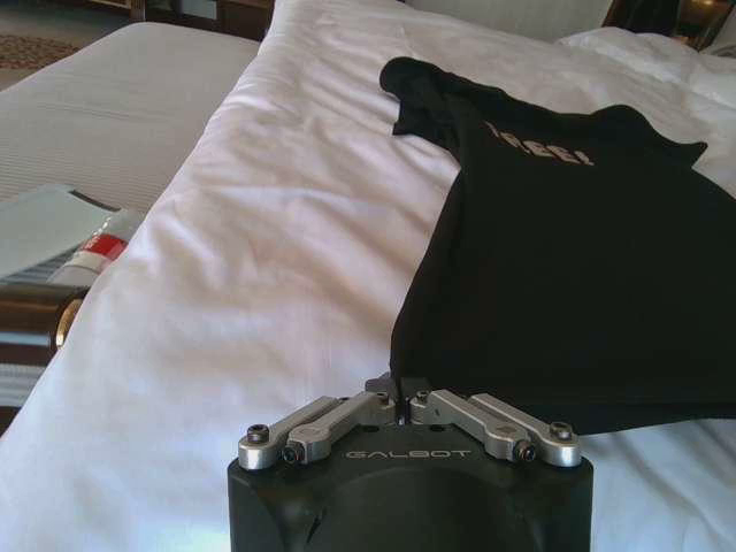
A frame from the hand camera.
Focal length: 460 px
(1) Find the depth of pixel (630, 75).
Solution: 1263 mm
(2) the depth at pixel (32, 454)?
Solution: 213 mm
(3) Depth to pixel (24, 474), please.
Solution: 206 mm
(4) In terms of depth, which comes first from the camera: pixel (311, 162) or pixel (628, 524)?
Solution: pixel (628, 524)
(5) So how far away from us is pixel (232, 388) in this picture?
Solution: 245 mm
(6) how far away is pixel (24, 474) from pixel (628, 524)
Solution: 303 mm
